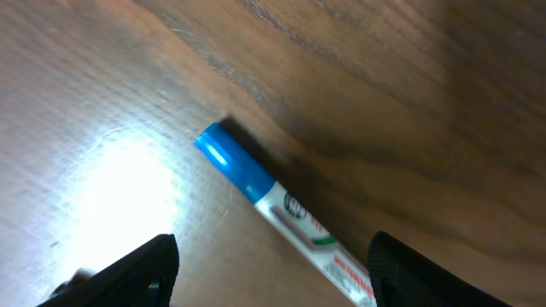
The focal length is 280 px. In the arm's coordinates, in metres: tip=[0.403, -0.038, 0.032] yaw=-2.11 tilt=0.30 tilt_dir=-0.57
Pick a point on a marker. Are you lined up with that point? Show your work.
Marker: pixel (287, 216)
Spot straight below the gripper: (269, 222)
Offset right in the picture ≈ 0.007 m
Offset up in the picture ≈ 0.003 m
Picture right, in the arm's axes = (cos(yaw), sin(yaw)) = (cos(-2.11), sin(-2.11)) = (-0.513, -0.858)
Picture up, in the arm's axes = (-sin(yaw), cos(yaw)) = (0.858, -0.513)
Move = offset right * picture right + offset up * picture up = 0.007 * (-0.513, -0.858) + 0.003 * (0.858, -0.513) = (-0.001, -0.008) m
Goal = tip + move = (0.403, -0.038) + (-0.001, -0.008) = (0.402, -0.046) m
Length of the move = sqrt((-0.001)^2 + (-0.008)^2) = 0.008 m
Lined up (within 0.02 m)? 0.008 < 0.02, so yes
